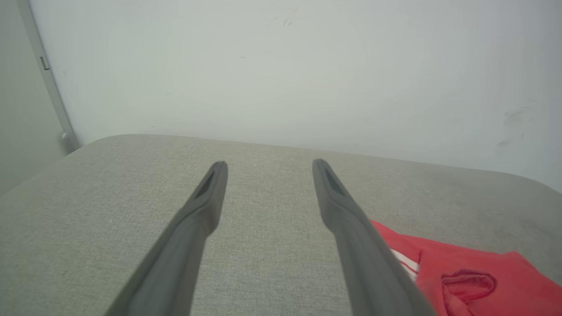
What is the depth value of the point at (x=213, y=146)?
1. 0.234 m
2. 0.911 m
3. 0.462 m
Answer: 3
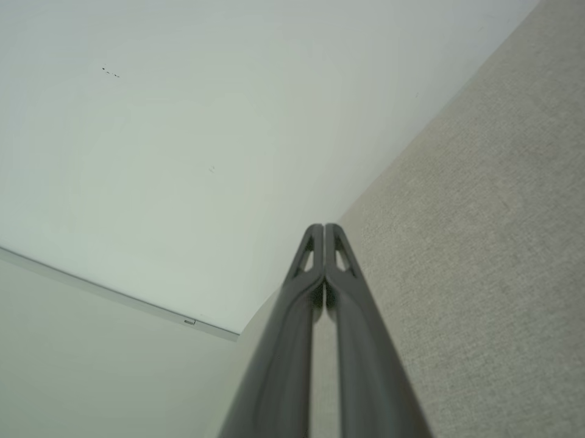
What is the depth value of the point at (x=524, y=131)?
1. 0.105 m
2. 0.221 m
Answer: 2
